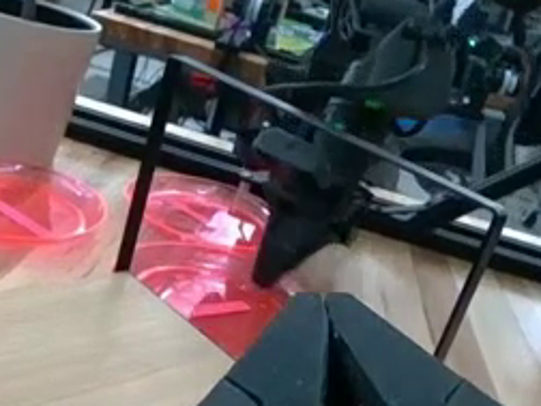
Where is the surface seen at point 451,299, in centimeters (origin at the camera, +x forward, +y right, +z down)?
(66.9, 17.4, 9.3)

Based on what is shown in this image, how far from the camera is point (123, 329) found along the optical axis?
370mm

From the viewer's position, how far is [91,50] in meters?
0.647

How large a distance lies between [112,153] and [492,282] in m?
0.439

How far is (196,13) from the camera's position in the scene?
2.159m

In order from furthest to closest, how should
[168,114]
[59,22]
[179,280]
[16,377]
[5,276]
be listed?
[59,22]
[179,280]
[5,276]
[168,114]
[16,377]

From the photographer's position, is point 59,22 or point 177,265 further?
point 59,22

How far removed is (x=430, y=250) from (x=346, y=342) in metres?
0.722

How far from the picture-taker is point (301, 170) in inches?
20.27

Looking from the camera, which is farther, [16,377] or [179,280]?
[179,280]

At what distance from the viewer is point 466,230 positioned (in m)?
0.804

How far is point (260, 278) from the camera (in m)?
0.574

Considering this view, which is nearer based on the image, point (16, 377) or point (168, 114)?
point (16, 377)

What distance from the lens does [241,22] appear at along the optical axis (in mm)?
1968

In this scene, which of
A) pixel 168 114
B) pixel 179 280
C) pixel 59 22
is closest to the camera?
pixel 168 114

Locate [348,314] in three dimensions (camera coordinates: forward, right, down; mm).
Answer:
(95, 11, 15)

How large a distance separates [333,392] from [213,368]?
0.934 feet

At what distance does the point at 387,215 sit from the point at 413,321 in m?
0.201

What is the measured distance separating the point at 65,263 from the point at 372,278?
0.288m

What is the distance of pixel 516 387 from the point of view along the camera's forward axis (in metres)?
0.541

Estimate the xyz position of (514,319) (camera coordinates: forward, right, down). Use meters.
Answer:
(0.674, 0.236, 0.113)

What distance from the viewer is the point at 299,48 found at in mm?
1969

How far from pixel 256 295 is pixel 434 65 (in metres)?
0.224
